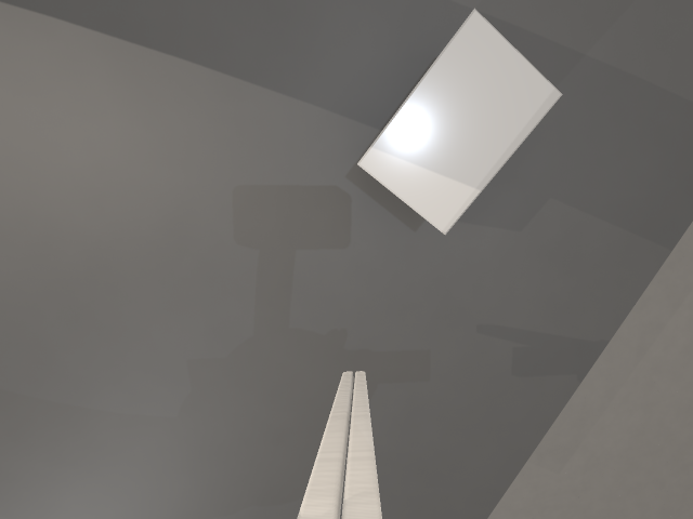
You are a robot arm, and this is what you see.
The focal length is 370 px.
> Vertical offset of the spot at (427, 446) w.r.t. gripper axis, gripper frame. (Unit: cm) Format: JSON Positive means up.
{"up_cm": -11}
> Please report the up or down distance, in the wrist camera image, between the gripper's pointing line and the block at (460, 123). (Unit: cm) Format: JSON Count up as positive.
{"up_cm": 10}
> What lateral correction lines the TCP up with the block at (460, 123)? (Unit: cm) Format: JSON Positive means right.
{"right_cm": 4}
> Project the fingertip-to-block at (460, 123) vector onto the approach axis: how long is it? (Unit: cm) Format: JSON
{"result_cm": 2}
